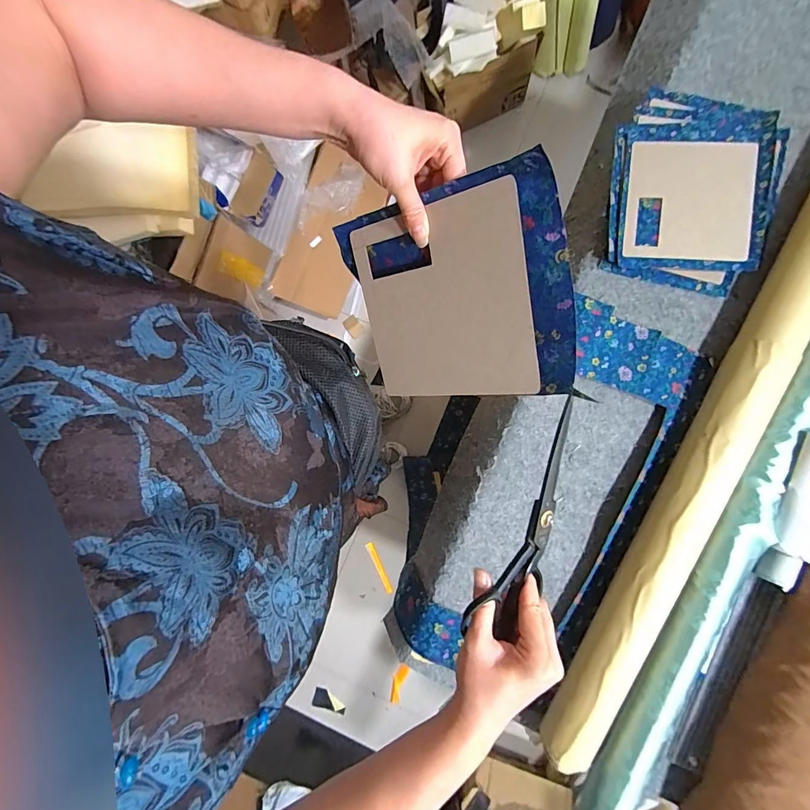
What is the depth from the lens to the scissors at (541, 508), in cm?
36.0
